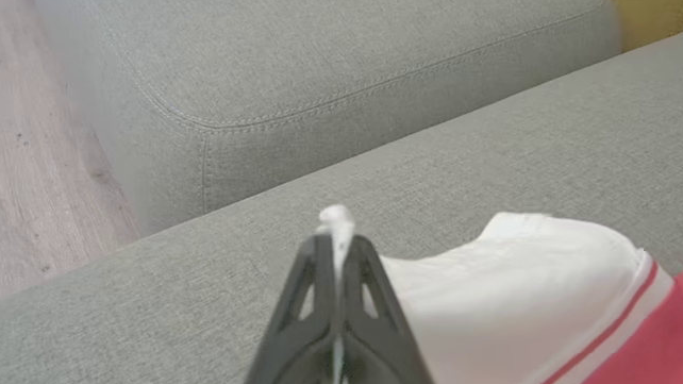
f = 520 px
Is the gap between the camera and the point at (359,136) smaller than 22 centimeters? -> no
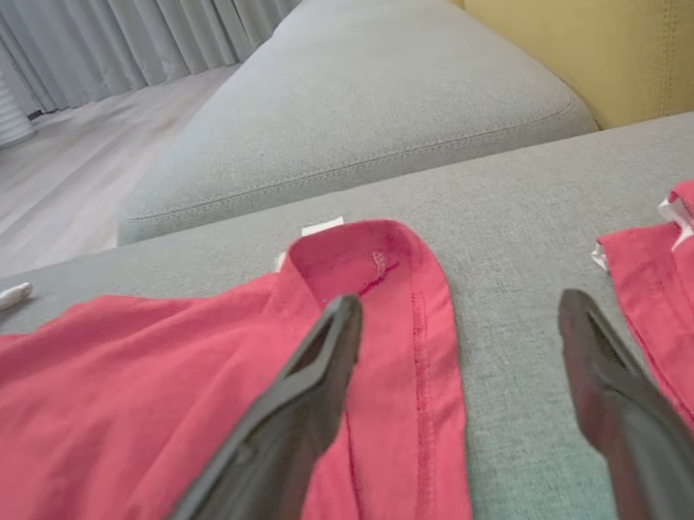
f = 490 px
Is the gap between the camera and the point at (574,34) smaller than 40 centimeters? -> no
